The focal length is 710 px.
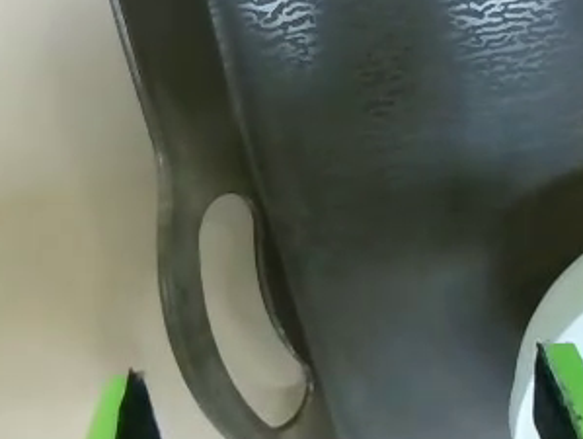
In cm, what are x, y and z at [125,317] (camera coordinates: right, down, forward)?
(-5.9, 3.5, 24.6)

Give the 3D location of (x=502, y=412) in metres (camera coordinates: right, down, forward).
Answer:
(0.077, 0.074, 0.253)

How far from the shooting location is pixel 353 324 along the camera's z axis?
0.237 metres

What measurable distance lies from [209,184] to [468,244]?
85 mm

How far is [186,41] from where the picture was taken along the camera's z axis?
0.621ft

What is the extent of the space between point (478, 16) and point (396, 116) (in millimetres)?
38

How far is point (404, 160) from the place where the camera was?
0.211m

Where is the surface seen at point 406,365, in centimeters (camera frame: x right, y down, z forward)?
(3.9, 5.2, 24.4)

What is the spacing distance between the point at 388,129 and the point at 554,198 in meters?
0.059

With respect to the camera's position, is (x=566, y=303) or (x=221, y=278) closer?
(x=566, y=303)

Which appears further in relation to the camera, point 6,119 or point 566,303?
point 6,119

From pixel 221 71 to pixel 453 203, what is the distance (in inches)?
3.22

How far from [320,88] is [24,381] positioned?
0.539ft

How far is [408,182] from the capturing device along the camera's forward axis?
0.214 m

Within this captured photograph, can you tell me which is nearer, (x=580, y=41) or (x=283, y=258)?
(x=580, y=41)

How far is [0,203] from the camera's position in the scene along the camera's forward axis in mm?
229

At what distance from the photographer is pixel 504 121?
204 mm

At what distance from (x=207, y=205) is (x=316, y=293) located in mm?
52

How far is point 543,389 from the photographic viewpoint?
0.130 m

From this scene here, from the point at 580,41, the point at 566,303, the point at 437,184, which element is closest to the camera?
the point at 566,303

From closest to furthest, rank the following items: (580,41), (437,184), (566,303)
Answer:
(566,303) < (580,41) < (437,184)

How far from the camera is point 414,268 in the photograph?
22.7cm

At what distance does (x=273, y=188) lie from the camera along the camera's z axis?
21.7 centimetres
